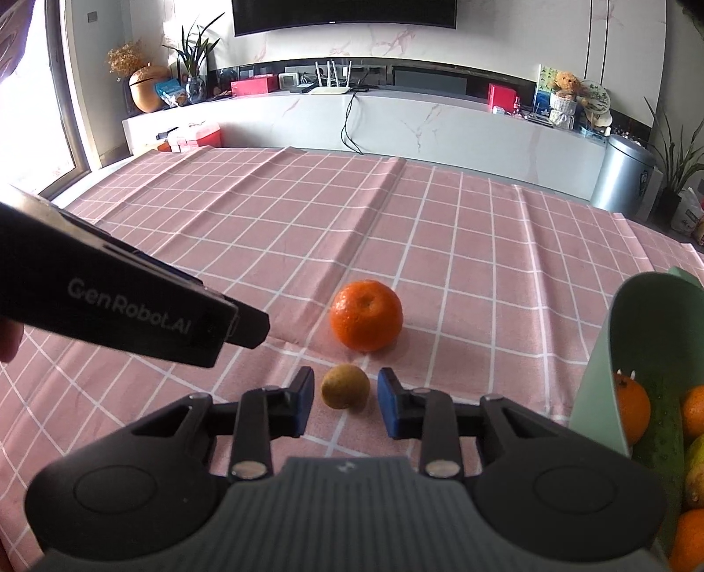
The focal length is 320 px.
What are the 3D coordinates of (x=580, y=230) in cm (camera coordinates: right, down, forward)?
(27.2, -7.7, 30.8)

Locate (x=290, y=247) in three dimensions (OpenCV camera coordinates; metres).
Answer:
(-0.049, -0.043, 0.281)

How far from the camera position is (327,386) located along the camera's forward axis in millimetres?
163

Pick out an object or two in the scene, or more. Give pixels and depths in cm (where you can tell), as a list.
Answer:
- small brown fruit (345, 387): 16.1 cm
- big orange (366, 315): 18.1 cm
- green bowl (616, 334): 14.1 cm
- long green cucumber (659, 423)

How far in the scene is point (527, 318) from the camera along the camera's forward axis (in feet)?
0.709

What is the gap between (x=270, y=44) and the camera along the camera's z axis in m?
1.447

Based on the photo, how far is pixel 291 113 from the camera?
4.884ft

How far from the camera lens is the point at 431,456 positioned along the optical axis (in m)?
0.061

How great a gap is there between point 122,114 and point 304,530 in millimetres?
2873

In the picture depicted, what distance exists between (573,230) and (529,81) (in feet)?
4.980

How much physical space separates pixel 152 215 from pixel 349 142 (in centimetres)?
138.2

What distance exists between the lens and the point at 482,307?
22.5cm

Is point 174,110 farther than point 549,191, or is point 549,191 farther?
point 174,110

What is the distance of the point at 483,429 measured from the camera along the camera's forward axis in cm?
7.9

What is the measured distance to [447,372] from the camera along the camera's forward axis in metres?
0.186

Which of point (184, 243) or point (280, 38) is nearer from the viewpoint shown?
point (184, 243)

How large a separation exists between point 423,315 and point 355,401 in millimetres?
84

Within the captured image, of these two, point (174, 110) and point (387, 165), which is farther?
point (174, 110)
